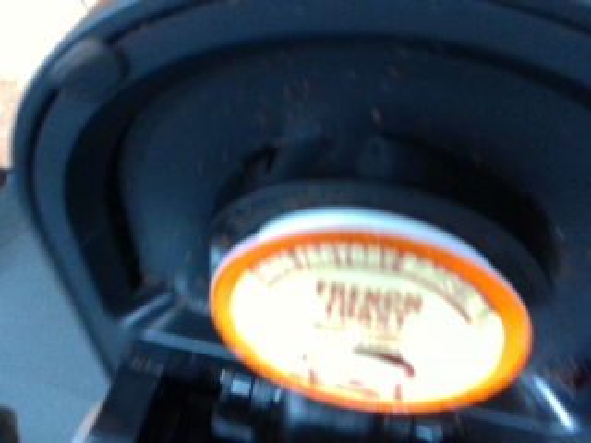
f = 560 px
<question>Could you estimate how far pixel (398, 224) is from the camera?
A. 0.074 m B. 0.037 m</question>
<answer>A.</answer>
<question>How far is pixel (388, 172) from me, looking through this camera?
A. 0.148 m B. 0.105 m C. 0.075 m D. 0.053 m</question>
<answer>C.</answer>
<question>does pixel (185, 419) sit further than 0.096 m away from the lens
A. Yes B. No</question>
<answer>A.</answer>
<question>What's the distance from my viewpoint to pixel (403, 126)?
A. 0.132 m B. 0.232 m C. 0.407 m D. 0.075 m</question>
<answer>D.</answer>
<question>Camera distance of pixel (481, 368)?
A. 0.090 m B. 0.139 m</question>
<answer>A.</answer>
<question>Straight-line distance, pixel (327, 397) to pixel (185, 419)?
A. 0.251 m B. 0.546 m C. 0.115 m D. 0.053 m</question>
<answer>D.</answer>
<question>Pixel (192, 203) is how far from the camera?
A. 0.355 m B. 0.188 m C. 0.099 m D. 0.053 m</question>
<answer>C.</answer>
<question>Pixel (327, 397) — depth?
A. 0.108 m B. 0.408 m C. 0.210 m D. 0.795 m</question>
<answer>A.</answer>
